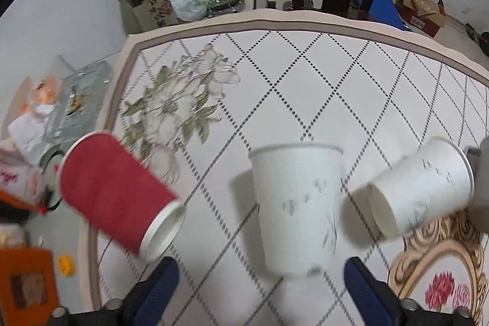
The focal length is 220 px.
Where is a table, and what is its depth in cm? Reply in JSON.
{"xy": [330, 61], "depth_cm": 24.1}
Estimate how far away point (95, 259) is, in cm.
22.7
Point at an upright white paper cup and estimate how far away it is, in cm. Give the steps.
Location: (296, 209)
Edge pixels: (295, 142), (312, 272)
Size in the image = √((312 - 295)² + (272 - 142)²) = 131 px
True size ≈ 9.8 cm
Distance from the camera = focal length × true size / size in the image = 220 × 9.8 / 131 = 16.5 cm
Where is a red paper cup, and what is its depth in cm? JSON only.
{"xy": [115, 197], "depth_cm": 16.1}
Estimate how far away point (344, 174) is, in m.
0.218
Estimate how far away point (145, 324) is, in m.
0.068
